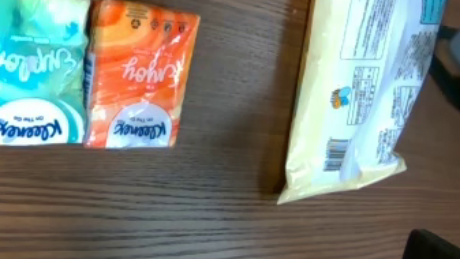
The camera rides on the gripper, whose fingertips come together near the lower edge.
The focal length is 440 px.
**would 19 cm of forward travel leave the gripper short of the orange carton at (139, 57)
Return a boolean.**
False

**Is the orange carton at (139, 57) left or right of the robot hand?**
left

